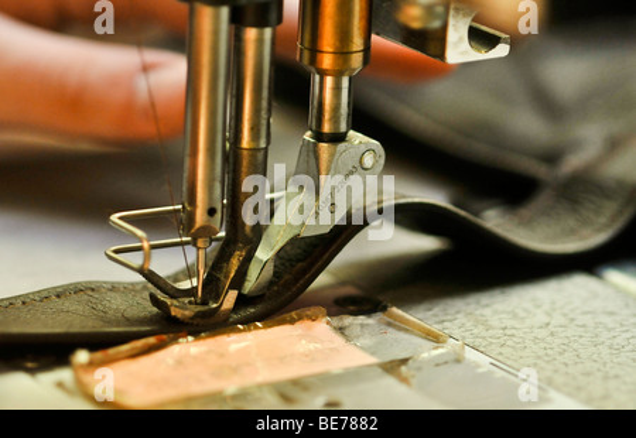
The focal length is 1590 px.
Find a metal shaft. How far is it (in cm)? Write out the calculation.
Location: (245, 156)
Endpoints: (216, 303), (259, 28)
Span in the image = sqrt((259 - 216)**2 + (303 - 28)**2) = 278 px
True span ~ 4.7 cm
Distance from the camera = focal length * true span / span in the image = 1590 * 4.7 / 278 = 26.9 cm
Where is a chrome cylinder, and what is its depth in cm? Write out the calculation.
Location: (330, 106)
Endpoints: (330, 140), (331, 77)
Span in the image = sqrt((331 - 330)**2 + (140 - 77)**2) = 63 px
True span ~ 1.1 cm
Distance from the camera = focal length * true span / span in the image = 1590 * 1.1 / 63 = 27.8 cm
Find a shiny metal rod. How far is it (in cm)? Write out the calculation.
Location: (205, 129)
Endpoints: (199, 301), (211, 7)
Span in the image = sqrt((211 - 199)**2 + (301 - 7)**2) = 294 px
True span ~ 4.8 cm
Distance from the camera = focal length * true span / span in the image = 1590 * 4.8 / 294 = 26.0 cm
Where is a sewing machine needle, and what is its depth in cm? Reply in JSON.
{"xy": [199, 273], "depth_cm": 27.6}
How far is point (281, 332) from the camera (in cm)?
27.9
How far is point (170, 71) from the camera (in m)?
0.36
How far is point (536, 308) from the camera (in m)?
0.31
